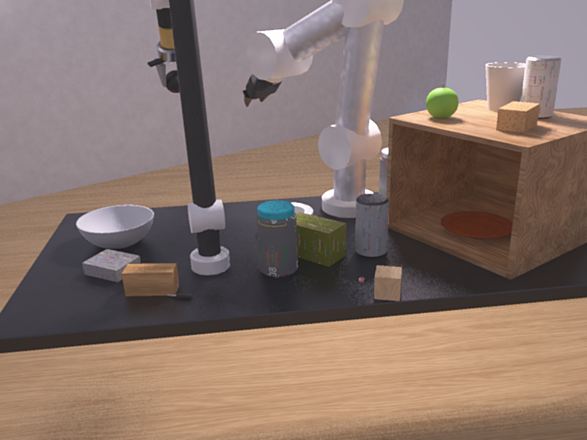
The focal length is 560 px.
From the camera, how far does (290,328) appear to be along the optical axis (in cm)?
219.2

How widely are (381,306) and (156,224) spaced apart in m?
0.631

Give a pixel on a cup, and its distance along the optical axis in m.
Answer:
[504,83], 1.213 m

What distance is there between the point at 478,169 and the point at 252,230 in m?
0.598

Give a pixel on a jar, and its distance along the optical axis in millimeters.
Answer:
[277, 238], 1059 millimeters

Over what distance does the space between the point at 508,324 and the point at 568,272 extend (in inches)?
46.12

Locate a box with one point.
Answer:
[517,116]

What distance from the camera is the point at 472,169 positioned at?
143.4 centimetres

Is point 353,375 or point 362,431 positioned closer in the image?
point 362,431

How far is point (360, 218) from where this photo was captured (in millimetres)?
1141

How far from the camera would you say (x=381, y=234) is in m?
1.145

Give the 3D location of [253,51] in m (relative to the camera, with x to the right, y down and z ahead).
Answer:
(-0.092, -0.385, 1.287)

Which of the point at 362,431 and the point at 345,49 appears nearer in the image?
the point at 345,49

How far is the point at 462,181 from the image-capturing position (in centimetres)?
142.4

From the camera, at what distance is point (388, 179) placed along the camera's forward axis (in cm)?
126.9

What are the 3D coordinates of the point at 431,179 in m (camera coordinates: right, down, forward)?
(0.330, -0.098, 1.348)

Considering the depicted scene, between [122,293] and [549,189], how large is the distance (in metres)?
0.823

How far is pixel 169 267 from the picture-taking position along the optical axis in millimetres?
1044

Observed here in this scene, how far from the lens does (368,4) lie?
3.758 ft

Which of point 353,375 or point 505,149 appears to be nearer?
point 505,149
